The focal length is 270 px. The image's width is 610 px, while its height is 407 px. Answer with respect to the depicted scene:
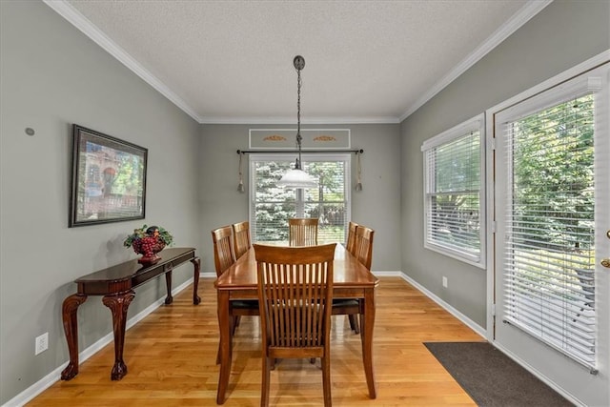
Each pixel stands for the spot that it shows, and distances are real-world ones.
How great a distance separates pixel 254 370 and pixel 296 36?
2745 millimetres

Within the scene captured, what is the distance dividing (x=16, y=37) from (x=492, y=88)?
3.54m

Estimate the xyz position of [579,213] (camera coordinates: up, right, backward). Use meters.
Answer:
(-0.06, 1.69, -1.64)

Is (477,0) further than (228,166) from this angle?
No

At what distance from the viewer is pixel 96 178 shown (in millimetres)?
2234

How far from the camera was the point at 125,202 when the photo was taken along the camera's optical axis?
262cm

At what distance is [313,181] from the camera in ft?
7.91

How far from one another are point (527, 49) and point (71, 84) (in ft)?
11.4

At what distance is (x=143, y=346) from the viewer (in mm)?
2369

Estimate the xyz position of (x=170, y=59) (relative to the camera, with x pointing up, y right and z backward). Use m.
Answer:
(1.46, -1.37, -2.70)

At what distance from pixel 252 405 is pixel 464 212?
2.69 metres

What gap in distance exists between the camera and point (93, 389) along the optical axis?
1.82 m

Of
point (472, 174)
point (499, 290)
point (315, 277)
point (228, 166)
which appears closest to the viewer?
point (315, 277)

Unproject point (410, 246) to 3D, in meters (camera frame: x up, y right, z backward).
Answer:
(-0.68, 1.66, -4.20)

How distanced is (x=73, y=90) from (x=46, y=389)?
215cm

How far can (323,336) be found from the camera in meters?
1.58

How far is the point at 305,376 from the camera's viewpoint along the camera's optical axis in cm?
194

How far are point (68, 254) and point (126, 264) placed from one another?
460 mm

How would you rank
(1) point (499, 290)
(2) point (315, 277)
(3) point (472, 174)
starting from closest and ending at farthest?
(2) point (315, 277) → (1) point (499, 290) → (3) point (472, 174)

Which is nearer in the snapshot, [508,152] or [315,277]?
[315,277]

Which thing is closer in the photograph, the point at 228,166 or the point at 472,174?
the point at 472,174

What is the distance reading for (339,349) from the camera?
230 centimetres

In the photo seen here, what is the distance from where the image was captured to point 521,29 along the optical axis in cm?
206
